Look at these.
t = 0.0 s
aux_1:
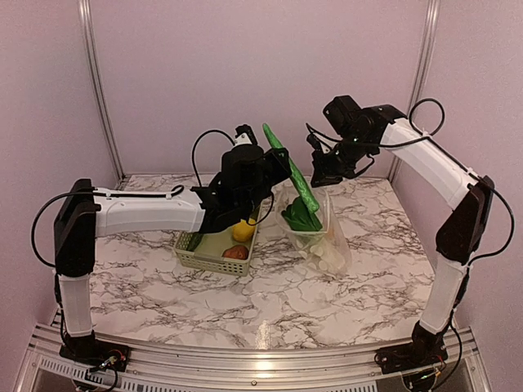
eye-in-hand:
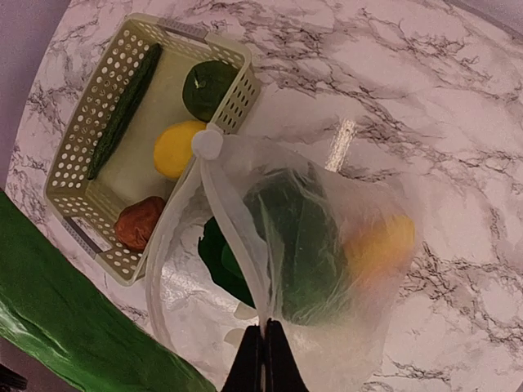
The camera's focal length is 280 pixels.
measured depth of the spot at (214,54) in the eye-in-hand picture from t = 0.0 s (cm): 29.9
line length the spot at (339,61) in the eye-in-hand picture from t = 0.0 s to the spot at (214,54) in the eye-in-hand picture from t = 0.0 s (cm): 15.2
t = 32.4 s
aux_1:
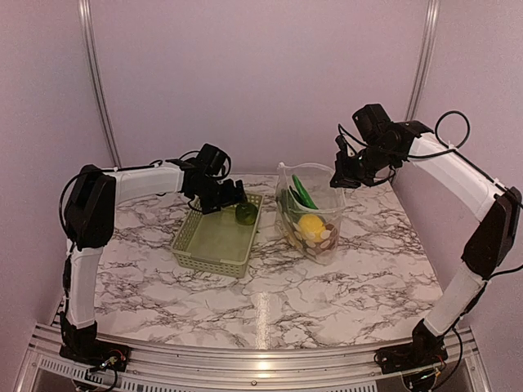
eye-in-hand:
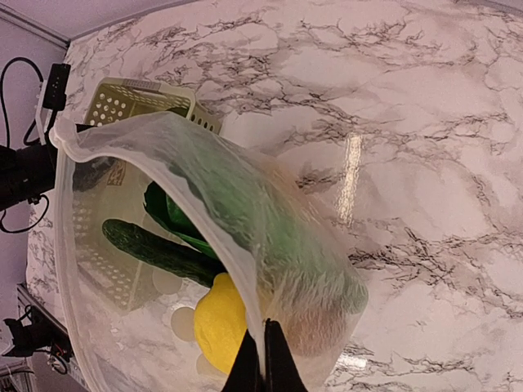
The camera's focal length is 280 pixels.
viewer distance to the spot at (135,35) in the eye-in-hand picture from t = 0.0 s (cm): 33.1
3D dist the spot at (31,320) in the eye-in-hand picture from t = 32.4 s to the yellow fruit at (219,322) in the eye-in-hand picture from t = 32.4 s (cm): 73.0
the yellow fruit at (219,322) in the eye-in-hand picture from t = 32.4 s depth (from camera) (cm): 18.1
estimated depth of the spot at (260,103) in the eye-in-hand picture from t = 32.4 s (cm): 35.9
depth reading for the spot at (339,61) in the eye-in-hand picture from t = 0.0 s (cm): 31.2
